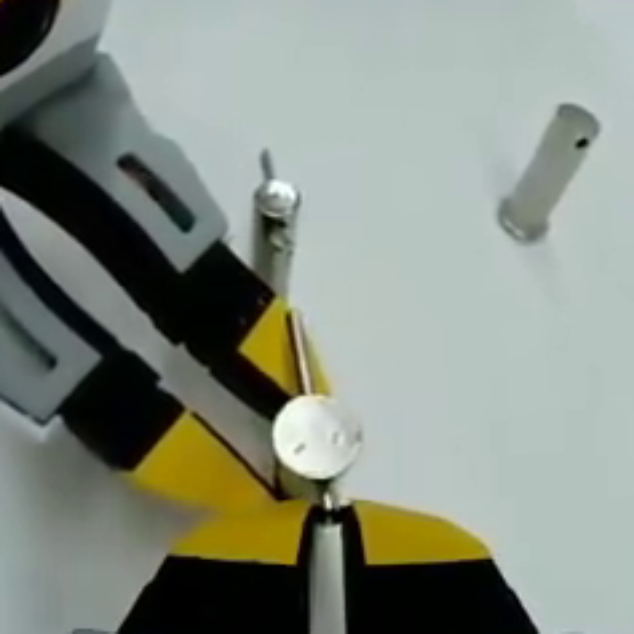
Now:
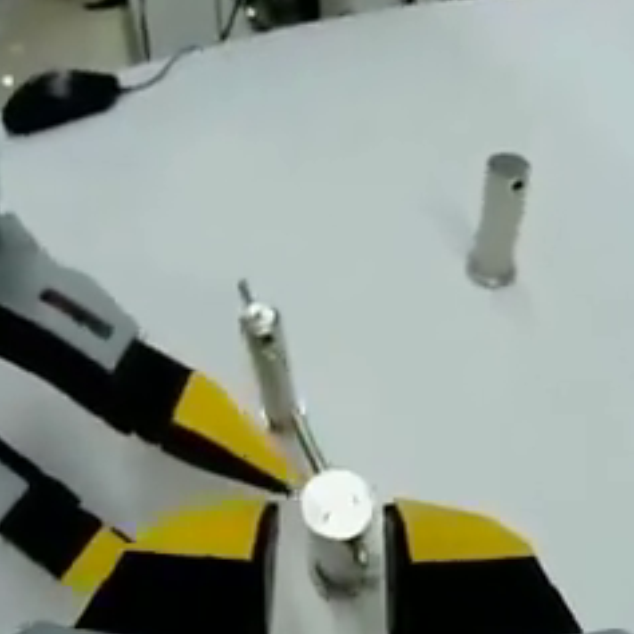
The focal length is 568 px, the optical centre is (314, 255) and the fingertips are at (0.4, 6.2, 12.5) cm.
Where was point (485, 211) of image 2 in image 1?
[536, 160]
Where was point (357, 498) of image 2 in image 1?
[337, 438]
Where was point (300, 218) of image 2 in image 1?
[342, 107]
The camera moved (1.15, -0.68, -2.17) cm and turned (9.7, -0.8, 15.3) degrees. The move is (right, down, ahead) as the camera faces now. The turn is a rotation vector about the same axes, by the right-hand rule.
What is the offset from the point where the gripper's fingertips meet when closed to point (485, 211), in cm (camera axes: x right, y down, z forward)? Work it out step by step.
Match in image 1: (536, 160)
Lens distortion: too large to triangulate
Depth ~ 24.7 cm
Right of the camera ~ 7.7 cm
Down from the camera ~ -2.0 cm
From the fingertips = (right, down, depth) - fingertips = (7.7, -2.0, 24.7) - (0.4, 6.2, 12.5) = (7.3, -8.2, 12.2) cm
Between the fingers? no
